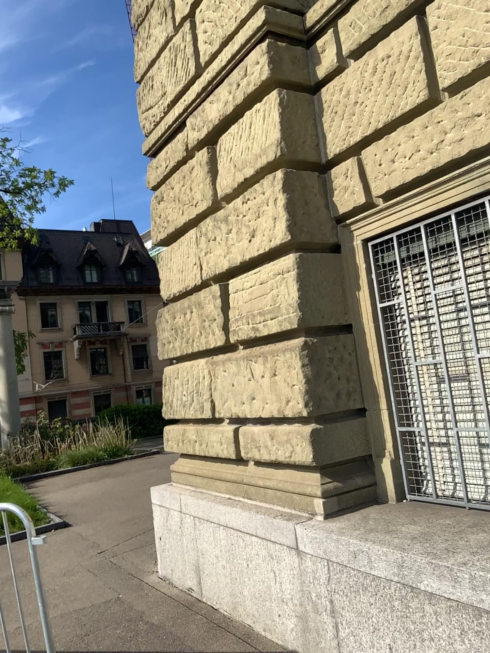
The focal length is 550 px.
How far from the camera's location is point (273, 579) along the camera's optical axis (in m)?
3.14

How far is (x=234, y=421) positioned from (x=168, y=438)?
1125mm

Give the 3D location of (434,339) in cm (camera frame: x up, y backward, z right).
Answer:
(-11, -302, 105)

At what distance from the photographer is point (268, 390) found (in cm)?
335

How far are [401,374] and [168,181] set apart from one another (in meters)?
2.44

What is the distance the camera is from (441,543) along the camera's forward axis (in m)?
2.30

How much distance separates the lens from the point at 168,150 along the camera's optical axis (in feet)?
14.5

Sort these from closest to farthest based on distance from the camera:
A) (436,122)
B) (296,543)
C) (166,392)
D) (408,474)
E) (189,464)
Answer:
1. (436,122)
2. (296,543)
3. (408,474)
4. (189,464)
5. (166,392)

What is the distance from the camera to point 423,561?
88.0 inches

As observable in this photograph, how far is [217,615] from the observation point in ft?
12.1

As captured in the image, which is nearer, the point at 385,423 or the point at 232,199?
the point at 385,423

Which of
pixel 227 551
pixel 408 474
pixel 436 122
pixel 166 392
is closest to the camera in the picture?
pixel 436 122

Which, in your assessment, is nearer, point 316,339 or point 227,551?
point 316,339

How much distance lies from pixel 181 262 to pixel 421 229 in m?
2.00

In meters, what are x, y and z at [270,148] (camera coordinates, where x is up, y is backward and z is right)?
(1.07, -3.39, 0.17)

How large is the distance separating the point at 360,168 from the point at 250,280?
97 centimetres

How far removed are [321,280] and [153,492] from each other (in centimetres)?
236

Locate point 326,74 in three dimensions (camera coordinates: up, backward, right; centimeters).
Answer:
(147, -326, 50)

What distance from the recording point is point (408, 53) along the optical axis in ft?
9.15

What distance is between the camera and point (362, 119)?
308cm

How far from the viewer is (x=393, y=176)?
2.95 metres

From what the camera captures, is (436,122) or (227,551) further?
(227,551)

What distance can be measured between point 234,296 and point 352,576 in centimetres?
185
